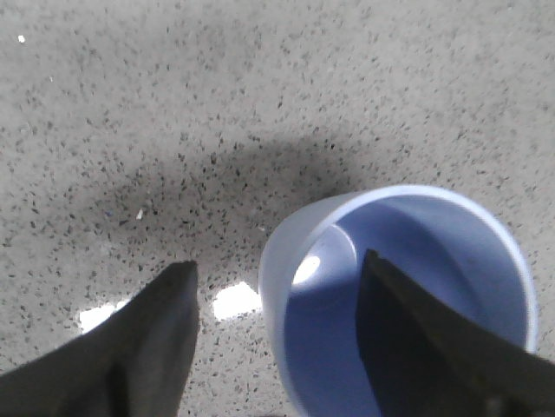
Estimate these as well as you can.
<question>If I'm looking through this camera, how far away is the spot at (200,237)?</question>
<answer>213 millimeters</answer>
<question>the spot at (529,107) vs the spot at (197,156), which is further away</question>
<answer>the spot at (529,107)</answer>
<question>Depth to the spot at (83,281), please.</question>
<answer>203 millimeters</answer>
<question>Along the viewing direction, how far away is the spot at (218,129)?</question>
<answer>216 millimeters</answer>
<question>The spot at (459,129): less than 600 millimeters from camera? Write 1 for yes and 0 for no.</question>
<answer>1</answer>
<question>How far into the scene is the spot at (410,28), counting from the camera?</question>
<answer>236 millimeters</answer>
